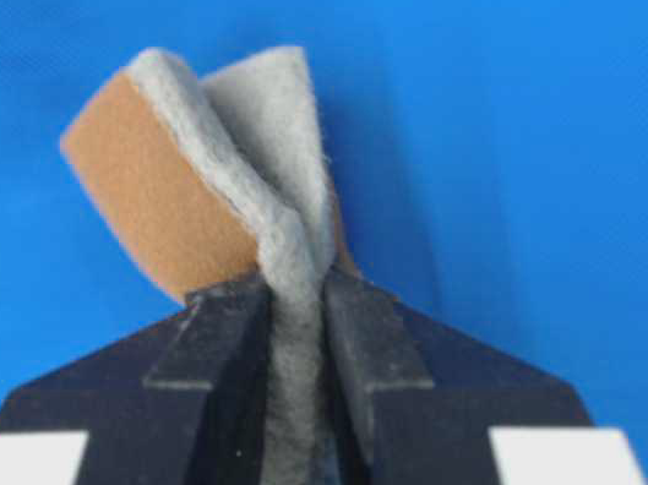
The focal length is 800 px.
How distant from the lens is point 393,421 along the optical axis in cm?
7.7

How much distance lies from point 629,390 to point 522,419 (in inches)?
3.42

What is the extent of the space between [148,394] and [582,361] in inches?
3.95

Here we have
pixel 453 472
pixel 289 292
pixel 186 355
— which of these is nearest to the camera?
pixel 453 472

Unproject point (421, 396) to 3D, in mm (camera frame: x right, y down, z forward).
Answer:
(10, 16, 82)

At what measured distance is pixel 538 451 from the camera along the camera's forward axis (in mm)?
73

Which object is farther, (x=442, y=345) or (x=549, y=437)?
(x=442, y=345)

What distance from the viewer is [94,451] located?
0.072 m

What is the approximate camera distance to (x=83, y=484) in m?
0.067

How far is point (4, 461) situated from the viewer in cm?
7.0

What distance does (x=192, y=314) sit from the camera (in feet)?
0.374

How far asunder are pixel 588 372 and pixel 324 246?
5.7cm

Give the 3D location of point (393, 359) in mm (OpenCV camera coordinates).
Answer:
(8, 14, 93)

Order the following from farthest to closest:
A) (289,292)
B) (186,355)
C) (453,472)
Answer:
(289,292)
(186,355)
(453,472)

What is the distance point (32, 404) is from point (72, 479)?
0.56 inches

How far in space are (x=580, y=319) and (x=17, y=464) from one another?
11.5cm

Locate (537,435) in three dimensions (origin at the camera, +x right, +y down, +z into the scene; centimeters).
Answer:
(2.0, 1.8, 7.5)

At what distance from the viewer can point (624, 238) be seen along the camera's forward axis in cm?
15.5

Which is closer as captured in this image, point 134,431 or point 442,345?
point 134,431

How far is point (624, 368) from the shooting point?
155mm

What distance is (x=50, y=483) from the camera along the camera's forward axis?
68 millimetres

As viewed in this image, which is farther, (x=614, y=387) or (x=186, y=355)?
(x=614, y=387)

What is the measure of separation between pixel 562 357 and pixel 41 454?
11.0 centimetres
